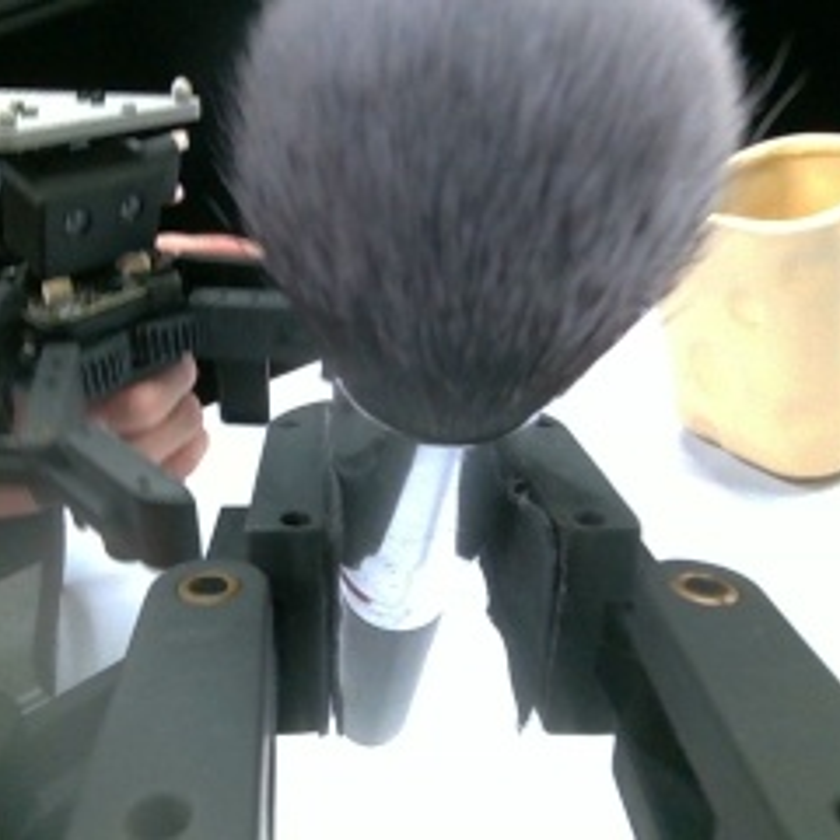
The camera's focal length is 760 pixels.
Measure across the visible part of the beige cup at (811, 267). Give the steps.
True span ~ 13.5 cm
Edge pixels: (788, 473), (827, 133)
Span in the image = sqrt((827 - 788)**2 + (473 - 133)**2) = 342 px
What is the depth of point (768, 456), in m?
0.29
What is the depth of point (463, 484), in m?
0.09
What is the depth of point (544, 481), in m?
0.08
